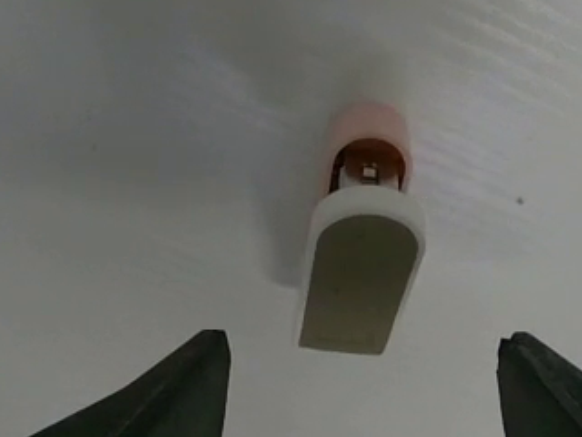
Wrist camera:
(1) Find the depth of the spot at column 328, row 390. Answer in a sentence.
Solution: Looking through the camera, the spot at column 328, row 390 is about 25.2 centimeters away.
(2) Please report the distance between the lens and the spot at column 151, row 193. Answer in a sentence.
Solution: The distance between the camera and the spot at column 151, row 193 comes out to 20.6 centimeters.
(3) Tell which is farther away: the spot at column 482, row 40 or the spot at column 57, row 237. Answer in a sentence.
Solution: Checking the spot at column 482, row 40 against the spot at column 57, row 237, the farther from the camera turns out to be the spot at column 57, row 237.
(4) From the camera, how far is the spot at column 157, row 255? Answer in a sentence.
Solution: In camera coordinates, the spot at column 157, row 255 has a depth of 21.9 centimeters.
(5) Compute the depth of the spot at column 93, row 101 in camera coordinates. Answer in a sentence.
Solution: From the viewpoint of this photo, the spot at column 93, row 101 is 19.0 centimeters away.
(6) If you stretched a string from the spot at column 93, row 101 straight to the spot at column 157, row 255, how long would it be? Answer in a sentence.
Solution: distance from the spot at column 93, row 101 to the spot at column 157, row 255 is roughly 5.2 centimeters
